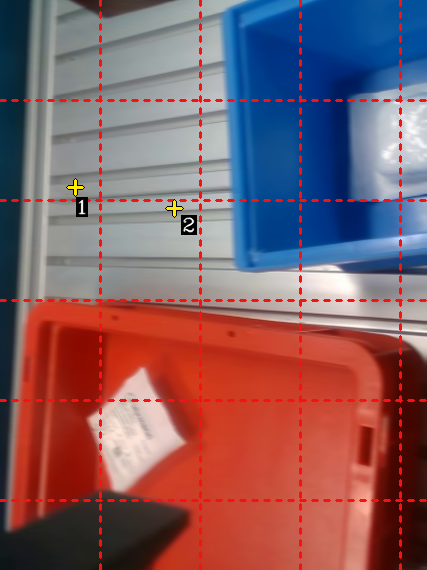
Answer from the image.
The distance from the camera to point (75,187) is 59.8 cm.
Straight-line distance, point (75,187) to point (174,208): 12.5 cm.
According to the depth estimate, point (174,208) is 53.0 cm from the camera.
